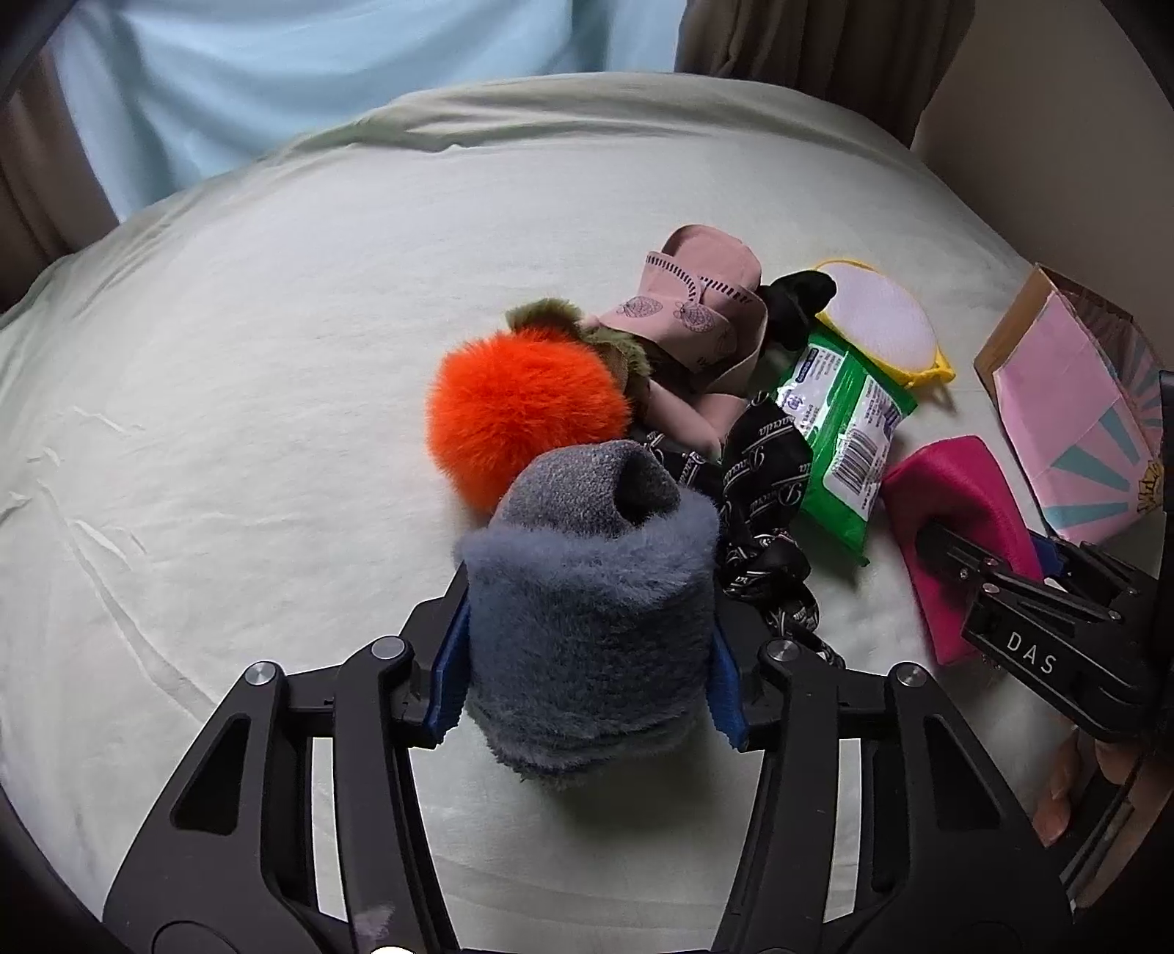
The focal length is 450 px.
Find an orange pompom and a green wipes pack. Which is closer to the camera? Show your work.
Orange pompom: at (527, 392), depth ~ 13.5 cm
Green wipes pack: at (845, 405), depth ~ 17.3 cm
Comparison: 13.5 < 17.3
Closer to the camera: orange pompom
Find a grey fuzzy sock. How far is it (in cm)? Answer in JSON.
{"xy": [593, 561], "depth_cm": 7.9}
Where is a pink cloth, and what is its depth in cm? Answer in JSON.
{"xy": [952, 481], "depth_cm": 13.4}
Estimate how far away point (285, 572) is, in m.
0.144
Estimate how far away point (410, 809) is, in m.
0.045
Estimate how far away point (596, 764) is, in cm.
8.5
